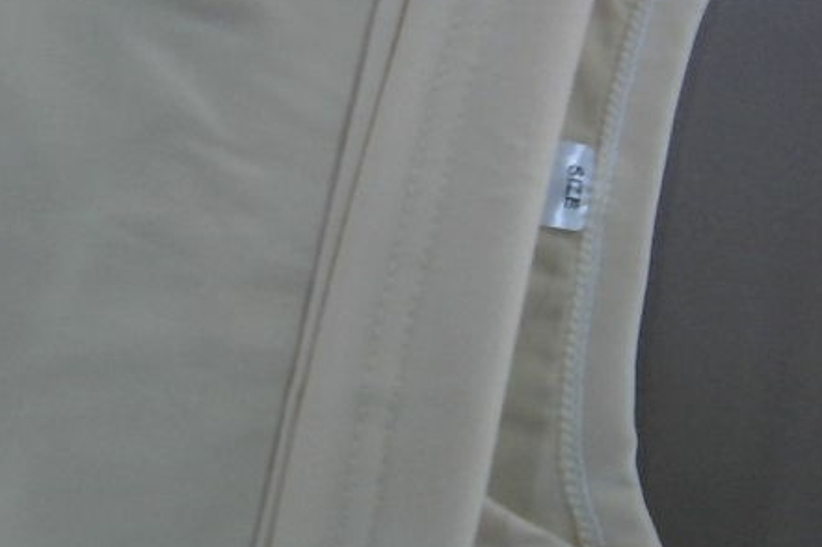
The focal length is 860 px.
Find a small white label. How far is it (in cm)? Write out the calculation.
Location: (570, 183)
Opposite edges: (562, 229), (580, 144)
Apparent span = sqrt((580 - 562)**2 + (229 - 144)**2) = 87 px
Actual span ~ 2.0 cm
Distance = focal length * actual span / apparent span = 860 * 2.0 / 87 = 19.8 cm
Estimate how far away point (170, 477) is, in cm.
17.9
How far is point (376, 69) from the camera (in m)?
0.194
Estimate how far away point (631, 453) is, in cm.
18.8
